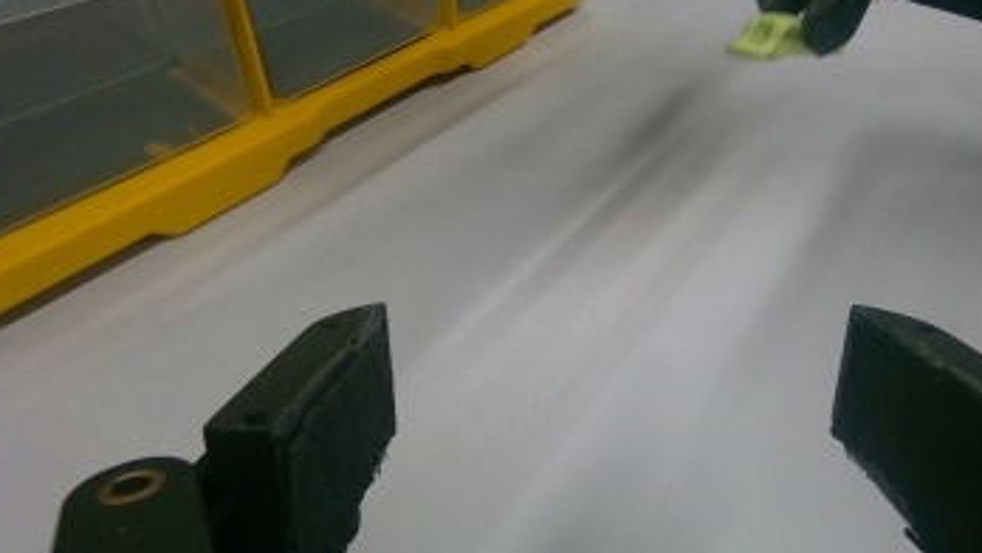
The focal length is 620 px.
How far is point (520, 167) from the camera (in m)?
0.307
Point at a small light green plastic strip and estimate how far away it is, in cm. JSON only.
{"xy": [771, 38], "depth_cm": 20.0}
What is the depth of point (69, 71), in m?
0.205
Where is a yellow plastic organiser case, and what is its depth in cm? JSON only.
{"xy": [159, 74], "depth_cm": 22.9}
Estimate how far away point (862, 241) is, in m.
0.297
